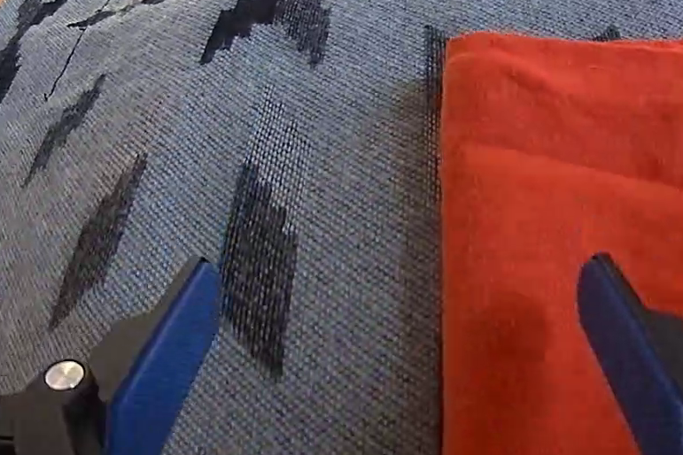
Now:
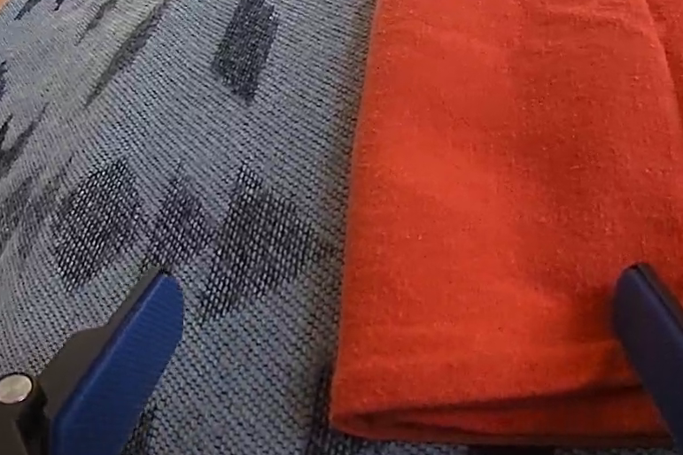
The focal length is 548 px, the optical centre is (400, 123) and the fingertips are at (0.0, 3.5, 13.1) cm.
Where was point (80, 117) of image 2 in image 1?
[46, 342]
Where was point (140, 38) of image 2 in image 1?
[109, 234]
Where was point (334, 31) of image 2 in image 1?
[377, 272]
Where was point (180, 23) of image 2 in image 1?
[159, 217]
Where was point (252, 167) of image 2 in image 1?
out of view
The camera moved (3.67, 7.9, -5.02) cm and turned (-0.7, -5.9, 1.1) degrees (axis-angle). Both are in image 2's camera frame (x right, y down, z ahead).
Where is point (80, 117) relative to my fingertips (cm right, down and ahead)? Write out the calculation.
Match in image 1: (46, 342)
Lens distortion: too large to triangulate
Depth by eye ≈ 21.4 cm
Right of the camera ≈ -14.2 cm
Down from the camera ≈ -0.3 cm
Offset = (right, down, depth) - fingertips = (-14.2, -0.3, 21.4) - (0.0, 3.5, 13.1) = (-14.2, -3.8, 8.3) cm
Between the fingers? no
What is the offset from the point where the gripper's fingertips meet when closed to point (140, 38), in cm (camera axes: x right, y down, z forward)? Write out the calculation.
Match in image 1: (109, 234)
Lens distortion: too large to triangulate
Depth by eye ≈ 23.6 cm
Right of the camera ≈ -12.3 cm
Down from the camera ≈ -4.0 cm
Offset = (right, down, depth) - fingertips = (-12.3, -4.0, 23.6) - (0.0, 3.5, 13.1) = (-12.3, -7.5, 10.5) cm
Between the fingers? no
